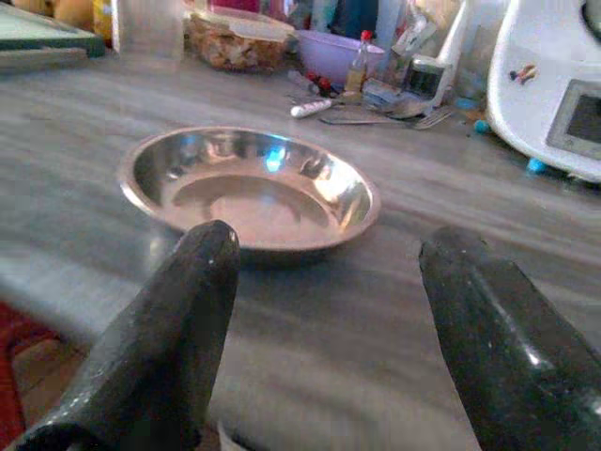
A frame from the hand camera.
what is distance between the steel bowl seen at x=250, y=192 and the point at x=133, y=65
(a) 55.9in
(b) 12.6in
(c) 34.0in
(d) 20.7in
b
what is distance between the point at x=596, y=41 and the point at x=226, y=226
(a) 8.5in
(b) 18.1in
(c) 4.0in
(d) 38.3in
b
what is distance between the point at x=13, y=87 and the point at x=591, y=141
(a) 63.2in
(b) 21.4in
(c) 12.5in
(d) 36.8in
b
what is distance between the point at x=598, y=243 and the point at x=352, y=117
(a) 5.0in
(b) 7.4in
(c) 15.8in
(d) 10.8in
d
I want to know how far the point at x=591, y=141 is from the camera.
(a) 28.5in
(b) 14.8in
b
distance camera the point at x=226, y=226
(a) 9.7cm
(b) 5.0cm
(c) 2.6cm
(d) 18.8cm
a
